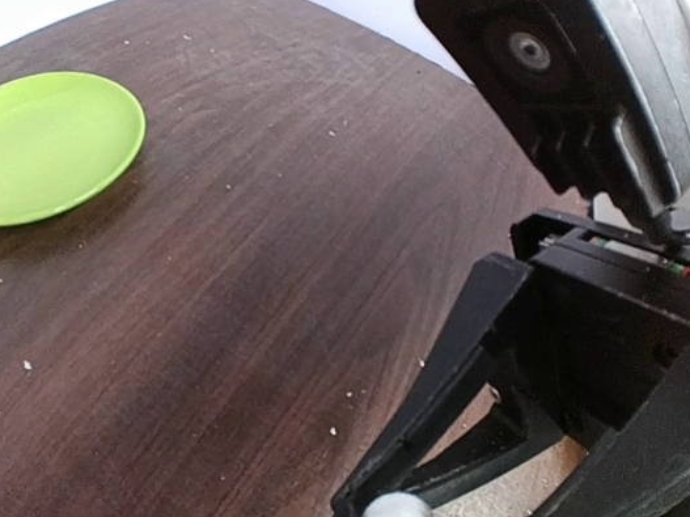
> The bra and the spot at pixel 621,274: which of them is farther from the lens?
Bra not found
> So how far away from us is the green plate in this picture (meters)?
0.236m
